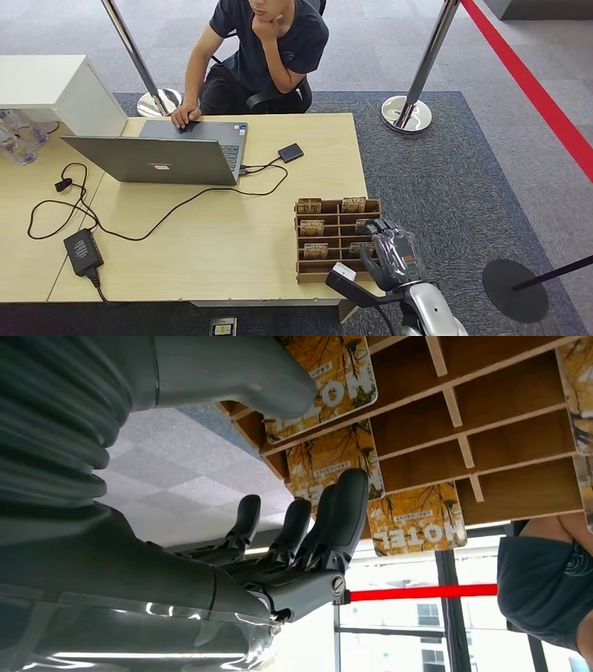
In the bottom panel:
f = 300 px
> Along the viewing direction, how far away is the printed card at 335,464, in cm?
13.9 centimetres
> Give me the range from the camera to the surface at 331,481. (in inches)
5.5 inches
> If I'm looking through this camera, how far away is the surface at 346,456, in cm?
13.6 centimetres
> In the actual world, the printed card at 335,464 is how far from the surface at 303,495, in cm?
2.1 centimetres
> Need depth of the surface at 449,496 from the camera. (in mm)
137 millimetres
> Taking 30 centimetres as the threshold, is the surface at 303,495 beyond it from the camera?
no
